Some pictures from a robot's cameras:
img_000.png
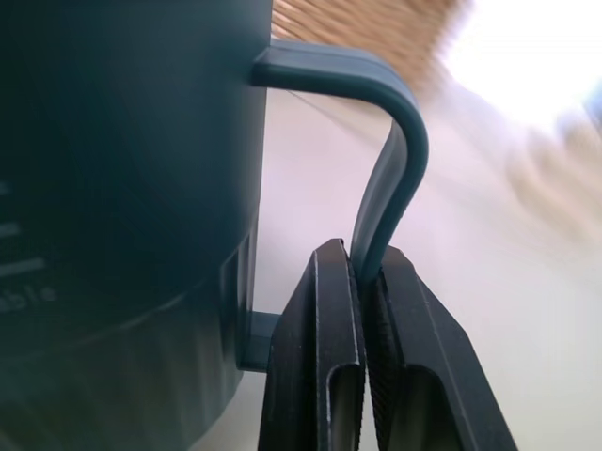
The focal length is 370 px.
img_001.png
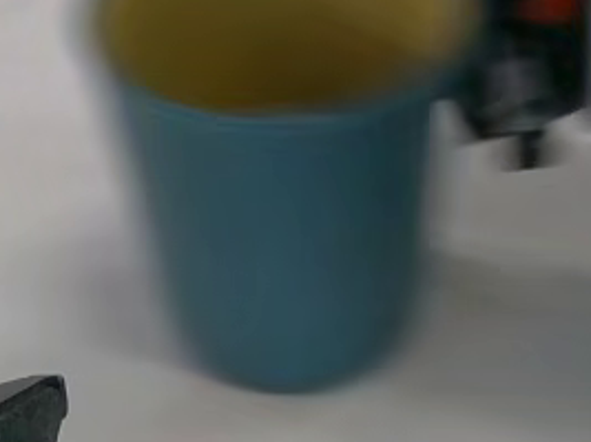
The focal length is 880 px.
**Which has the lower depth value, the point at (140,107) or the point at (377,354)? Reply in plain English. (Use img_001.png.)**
The point at (140,107) is closest.

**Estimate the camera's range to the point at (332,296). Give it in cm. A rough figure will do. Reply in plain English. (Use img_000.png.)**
The camera is 7 centimetres from the point at (332,296).

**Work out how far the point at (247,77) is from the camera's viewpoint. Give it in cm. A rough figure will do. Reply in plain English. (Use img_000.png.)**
Around 6 centimetres.

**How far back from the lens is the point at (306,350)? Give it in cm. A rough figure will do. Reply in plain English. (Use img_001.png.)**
Looks like 22 centimetres.

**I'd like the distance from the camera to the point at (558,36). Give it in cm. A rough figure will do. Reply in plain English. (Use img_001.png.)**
23 centimetres, roughly.

